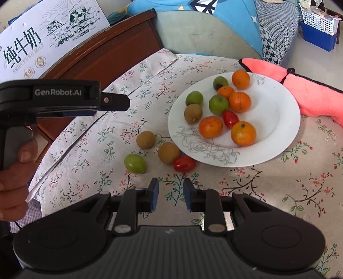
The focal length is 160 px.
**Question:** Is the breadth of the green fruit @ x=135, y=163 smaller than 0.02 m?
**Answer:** No

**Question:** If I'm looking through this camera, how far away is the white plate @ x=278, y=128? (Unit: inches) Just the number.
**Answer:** 6.7

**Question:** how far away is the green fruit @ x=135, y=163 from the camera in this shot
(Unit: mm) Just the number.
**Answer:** 209

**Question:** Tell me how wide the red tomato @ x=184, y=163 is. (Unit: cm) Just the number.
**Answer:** 2.8

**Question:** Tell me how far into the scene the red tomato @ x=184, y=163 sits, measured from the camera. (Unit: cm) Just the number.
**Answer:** 18.8

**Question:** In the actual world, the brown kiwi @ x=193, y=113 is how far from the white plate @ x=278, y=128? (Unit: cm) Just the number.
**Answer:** 12.2

